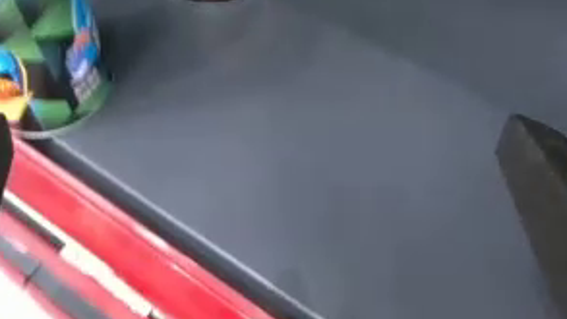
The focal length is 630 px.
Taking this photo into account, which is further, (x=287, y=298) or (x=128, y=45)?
(x=128, y=45)

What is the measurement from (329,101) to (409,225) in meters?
0.072

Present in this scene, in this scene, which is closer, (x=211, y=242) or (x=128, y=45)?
(x=211, y=242)

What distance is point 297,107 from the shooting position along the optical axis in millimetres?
314

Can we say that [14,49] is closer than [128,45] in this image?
Yes

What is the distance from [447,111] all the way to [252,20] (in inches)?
4.36

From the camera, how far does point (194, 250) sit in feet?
0.915

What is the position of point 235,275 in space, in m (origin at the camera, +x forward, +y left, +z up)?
(0.272, 0.021, -0.050)

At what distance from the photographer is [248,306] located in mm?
265

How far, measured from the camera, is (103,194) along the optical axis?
0.297 meters

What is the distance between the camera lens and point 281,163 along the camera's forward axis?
29.8 centimetres

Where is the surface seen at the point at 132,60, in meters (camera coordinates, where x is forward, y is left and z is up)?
(0.331, 0.080, 0.052)

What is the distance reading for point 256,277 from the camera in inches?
10.66

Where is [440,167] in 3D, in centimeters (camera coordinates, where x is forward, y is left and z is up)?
(29.6, -6.8, -0.4)

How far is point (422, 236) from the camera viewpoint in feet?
0.918

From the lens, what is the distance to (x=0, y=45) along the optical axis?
24.2cm

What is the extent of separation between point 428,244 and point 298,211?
2.19 inches

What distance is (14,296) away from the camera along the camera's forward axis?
1.203 m

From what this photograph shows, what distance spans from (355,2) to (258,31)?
0.176 ft

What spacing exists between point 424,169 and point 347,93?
2.08 inches
